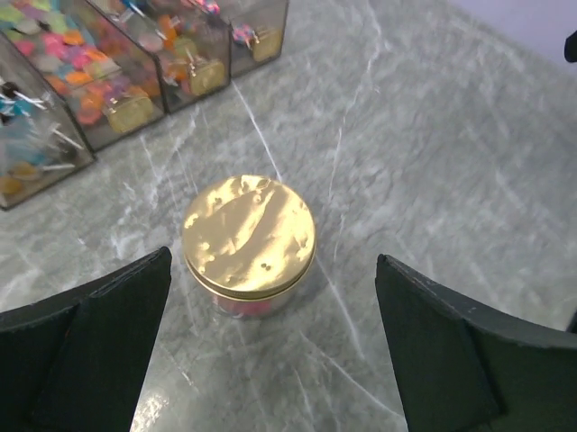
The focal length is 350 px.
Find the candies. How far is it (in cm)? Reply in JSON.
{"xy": [63, 54], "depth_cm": 35.3}
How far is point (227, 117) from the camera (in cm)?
35.1
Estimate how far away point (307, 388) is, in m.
0.236
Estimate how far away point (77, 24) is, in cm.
37.7
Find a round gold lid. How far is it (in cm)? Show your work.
Position in the image: (250, 236)
Opposite edges: (193, 200), (299, 279)
Size in pixels = sqrt((299 - 193)^2 + (279 - 200)^2) = 132 px
Actual size ≈ 8.2 cm
Depth = focal length * actual size / size in pixels = 350 * 8.2 / 132 = 21.7 cm
